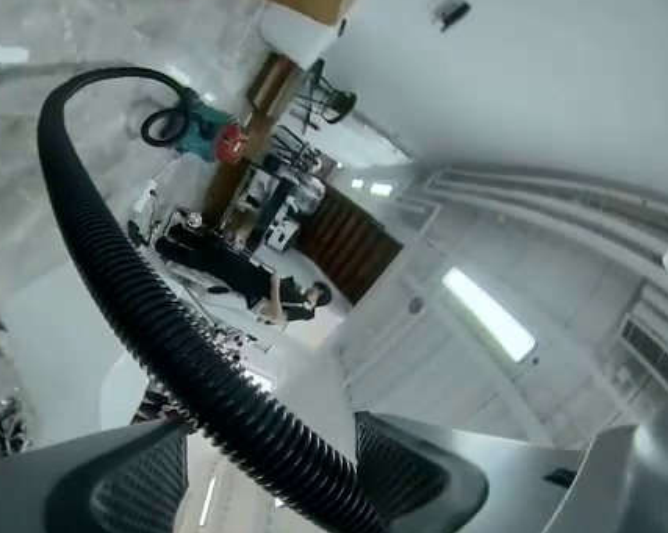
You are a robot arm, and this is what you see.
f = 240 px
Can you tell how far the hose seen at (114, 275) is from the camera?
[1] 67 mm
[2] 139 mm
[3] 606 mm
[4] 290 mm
2
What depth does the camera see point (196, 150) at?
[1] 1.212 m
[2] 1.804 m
1
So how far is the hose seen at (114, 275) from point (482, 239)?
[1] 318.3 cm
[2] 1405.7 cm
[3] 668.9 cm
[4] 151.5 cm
1
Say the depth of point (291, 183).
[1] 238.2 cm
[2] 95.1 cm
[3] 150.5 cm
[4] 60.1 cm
1
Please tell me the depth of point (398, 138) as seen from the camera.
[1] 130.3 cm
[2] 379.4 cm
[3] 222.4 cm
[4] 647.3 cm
2
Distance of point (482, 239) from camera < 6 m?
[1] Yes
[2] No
1
